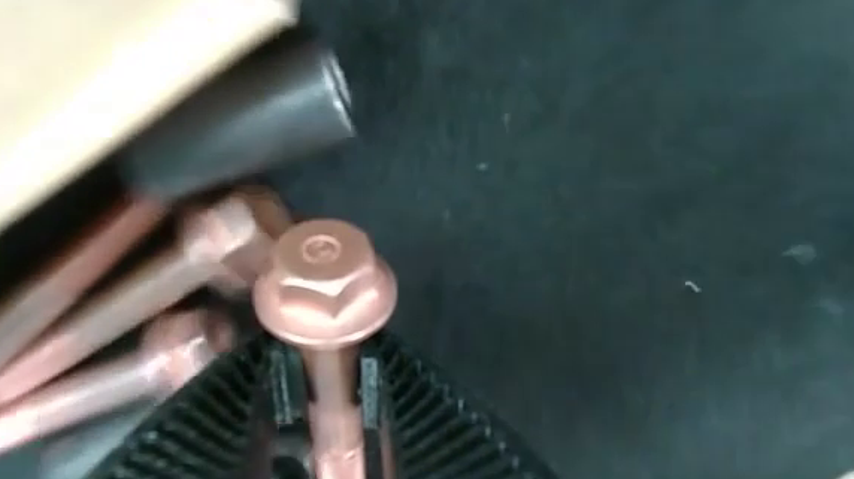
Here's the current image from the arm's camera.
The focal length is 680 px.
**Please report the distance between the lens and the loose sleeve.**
11.6 centimeters

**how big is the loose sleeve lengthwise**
4.2 centimeters

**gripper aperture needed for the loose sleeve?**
1.8 centimeters

